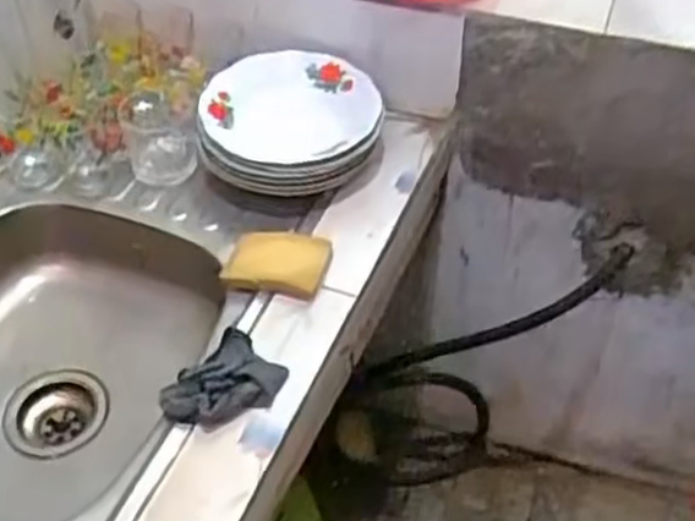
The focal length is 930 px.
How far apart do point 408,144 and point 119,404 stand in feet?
1.53

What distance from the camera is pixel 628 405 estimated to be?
1.50 m

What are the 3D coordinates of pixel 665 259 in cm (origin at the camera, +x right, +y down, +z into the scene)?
(42.2, -0.1, 123.9)

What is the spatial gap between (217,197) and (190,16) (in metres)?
0.25

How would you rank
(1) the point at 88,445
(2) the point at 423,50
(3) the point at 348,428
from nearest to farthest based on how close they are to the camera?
(1) the point at 88,445, (2) the point at 423,50, (3) the point at 348,428

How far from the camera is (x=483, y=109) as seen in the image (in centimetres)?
116.4

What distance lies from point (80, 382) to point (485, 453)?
31.61 inches

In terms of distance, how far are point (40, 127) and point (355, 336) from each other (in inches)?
16.26

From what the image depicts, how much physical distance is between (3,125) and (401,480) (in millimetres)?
889

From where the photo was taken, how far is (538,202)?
1.24 m

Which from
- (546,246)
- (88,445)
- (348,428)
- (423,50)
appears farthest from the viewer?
(348,428)

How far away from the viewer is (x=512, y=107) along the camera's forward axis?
115.7cm

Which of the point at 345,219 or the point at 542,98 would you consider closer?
the point at 345,219

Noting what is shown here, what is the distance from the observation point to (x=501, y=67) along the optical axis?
1.12m

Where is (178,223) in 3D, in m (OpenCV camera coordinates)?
(-0.192, -0.043, 1.048)

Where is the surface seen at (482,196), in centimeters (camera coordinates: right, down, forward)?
(18.1, -8.6, 124.2)

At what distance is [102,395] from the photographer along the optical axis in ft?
3.44

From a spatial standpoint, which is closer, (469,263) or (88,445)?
(88,445)

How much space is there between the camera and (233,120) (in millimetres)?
1069

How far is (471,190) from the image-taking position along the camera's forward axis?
4.042ft

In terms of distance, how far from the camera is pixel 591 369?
1.45 metres

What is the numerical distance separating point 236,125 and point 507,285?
562mm

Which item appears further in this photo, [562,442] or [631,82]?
[562,442]
